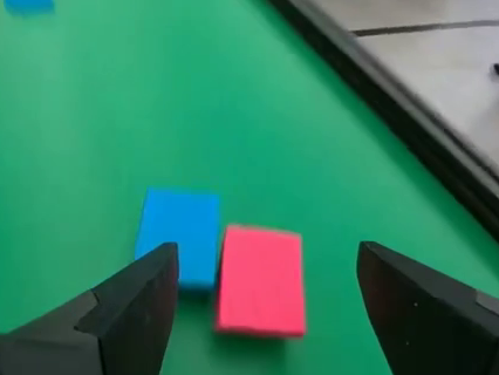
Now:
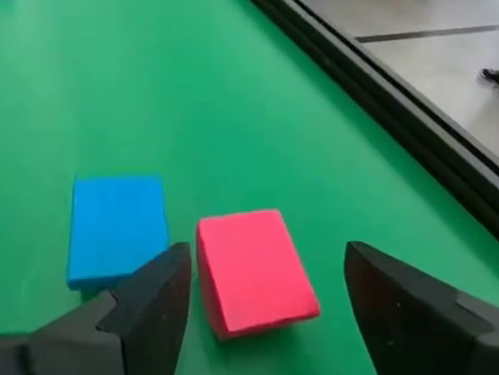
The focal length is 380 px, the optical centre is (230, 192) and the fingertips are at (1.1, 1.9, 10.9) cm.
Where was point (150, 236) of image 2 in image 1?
[205, 246]
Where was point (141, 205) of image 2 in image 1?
[197, 218]
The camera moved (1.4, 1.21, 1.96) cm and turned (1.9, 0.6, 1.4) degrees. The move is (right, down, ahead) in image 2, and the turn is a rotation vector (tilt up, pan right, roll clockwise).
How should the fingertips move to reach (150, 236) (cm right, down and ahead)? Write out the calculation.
Match in image 1: (205, 246)
Lens distortion: small
Corrected for the turn = (205, 246) rotated by (-1.9, -0.6, -1.4) degrees = (202, 260)
Disparity in x = 202 − 150 = 52 px
Pixels from centre = 202 − 230 = -28 px
Depth = (focal length × move right − pixels from centre × move ahead) / disparity = (380 × 1.4 − (-28) × 1.96) / 52 = (532 − (-54.88)) / 52 = 586.88 / 52 = 11.3 cm
Right of the camera = (x − centre x) × depth / focal length = (150 − 230) × 11.3 / 380 = -2.4 cm
Down from the camera = (y − centre y) × depth / focal length = (236 − 192) × 11.3 / 380 = 1.3 cm
Offset = (right, down, depth) − fingertips = (-2.4, 1.3, 11.3) − (1.1, 1.9, 10.9) = (-3.5, -0.6, 0.4) cm
If I closed now, would that point be between the fingertips? maybe
